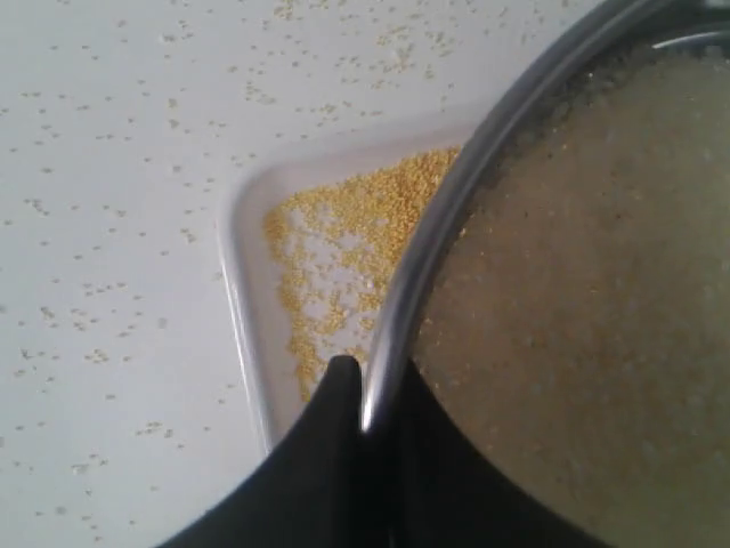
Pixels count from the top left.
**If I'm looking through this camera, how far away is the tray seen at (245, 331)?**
approximately 22.6 cm

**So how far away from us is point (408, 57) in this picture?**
approximately 23.8 cm

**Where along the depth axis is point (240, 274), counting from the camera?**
approximately 22.8 cm

